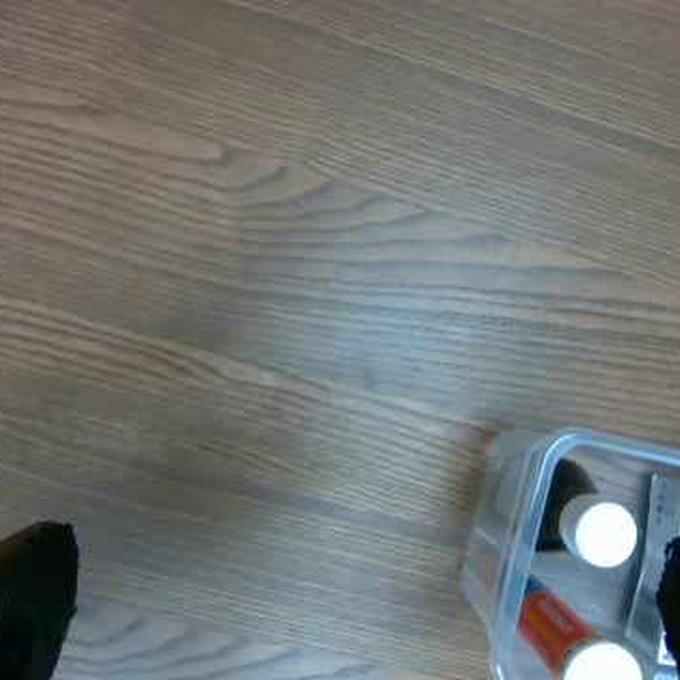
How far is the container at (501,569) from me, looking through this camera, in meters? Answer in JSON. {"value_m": 0.298}
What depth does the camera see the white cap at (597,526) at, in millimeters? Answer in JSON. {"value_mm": 278}
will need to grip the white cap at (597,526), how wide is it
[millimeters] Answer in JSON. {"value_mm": 35}
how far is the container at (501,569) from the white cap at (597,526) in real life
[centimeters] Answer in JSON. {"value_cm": 5.2}
